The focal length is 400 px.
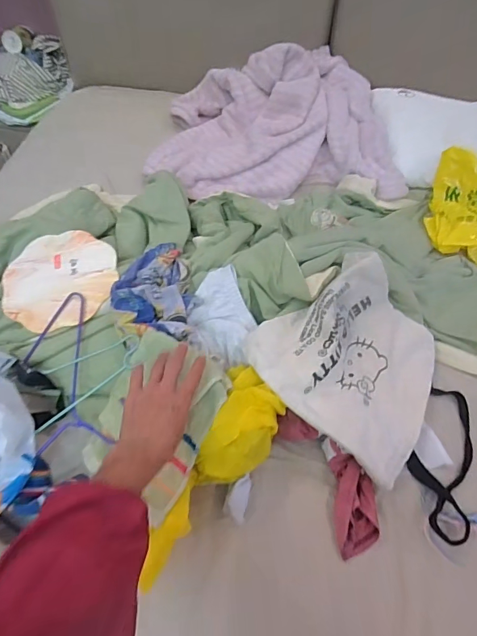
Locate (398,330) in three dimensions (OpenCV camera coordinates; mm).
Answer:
(292, 22, 729)

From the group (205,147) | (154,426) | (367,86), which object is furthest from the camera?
(367,86)

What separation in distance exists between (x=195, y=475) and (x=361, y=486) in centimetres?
24.8

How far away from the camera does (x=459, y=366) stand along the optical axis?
753 mm

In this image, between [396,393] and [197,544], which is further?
[396,393]

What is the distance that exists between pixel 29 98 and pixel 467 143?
1.643m

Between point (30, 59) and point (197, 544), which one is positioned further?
point (30, 59)

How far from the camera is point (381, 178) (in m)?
1.006

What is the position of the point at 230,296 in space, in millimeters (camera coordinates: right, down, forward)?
(-14, -39, 714)

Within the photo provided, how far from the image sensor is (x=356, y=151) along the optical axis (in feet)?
3.451

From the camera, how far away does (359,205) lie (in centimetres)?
98.9

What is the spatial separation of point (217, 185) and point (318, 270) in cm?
44.6

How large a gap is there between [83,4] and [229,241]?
3.553ft

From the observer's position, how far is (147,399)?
0.472m

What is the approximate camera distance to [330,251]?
747 millimetres

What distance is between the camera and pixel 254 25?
4.464ft

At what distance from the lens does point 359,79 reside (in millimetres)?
1222

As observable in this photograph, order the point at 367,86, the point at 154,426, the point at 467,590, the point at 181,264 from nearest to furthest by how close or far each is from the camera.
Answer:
the point at 154,426 → the point at 467,590 → the point at 181,264 → the point at 367,86

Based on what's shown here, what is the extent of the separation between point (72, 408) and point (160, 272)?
0.898ft

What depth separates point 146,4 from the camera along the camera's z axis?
131.0cm

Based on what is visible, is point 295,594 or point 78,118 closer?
point 295,594

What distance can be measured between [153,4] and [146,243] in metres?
0.974

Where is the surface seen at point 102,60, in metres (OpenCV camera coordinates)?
(-0.476, -0.901, 1.403)
